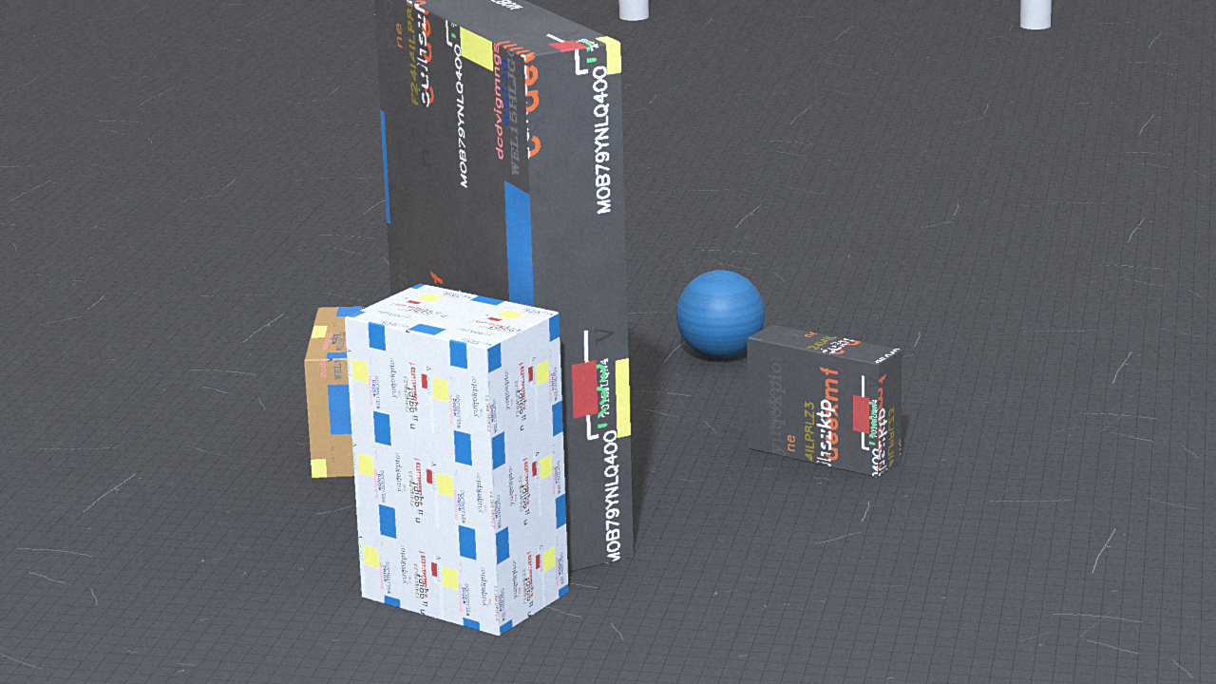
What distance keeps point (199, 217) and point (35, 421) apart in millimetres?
418

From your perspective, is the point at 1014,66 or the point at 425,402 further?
the point at 1014,66

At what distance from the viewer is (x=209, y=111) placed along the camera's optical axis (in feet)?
7.948

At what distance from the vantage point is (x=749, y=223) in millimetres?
2086

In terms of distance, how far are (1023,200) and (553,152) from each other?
0.764 metres

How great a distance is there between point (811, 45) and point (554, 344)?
3.919 feet

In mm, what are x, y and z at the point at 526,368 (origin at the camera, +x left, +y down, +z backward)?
(41, 13, -1424)

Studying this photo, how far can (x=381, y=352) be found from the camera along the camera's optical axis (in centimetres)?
143.3

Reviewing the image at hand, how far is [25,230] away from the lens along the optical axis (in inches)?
83.39

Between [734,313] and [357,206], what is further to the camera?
[357,206]

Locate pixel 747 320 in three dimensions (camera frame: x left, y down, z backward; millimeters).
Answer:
(-88, -14, -1791)

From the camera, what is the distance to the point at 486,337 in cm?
140.5

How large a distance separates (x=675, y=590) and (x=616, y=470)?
7.2 cm

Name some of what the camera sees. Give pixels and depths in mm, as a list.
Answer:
- box (825, 400): 1632 mm

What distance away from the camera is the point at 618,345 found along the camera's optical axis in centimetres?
148.9

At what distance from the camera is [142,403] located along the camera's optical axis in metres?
1.772

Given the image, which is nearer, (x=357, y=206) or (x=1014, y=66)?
(x=357, y=206)

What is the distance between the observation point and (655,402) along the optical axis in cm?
175.0
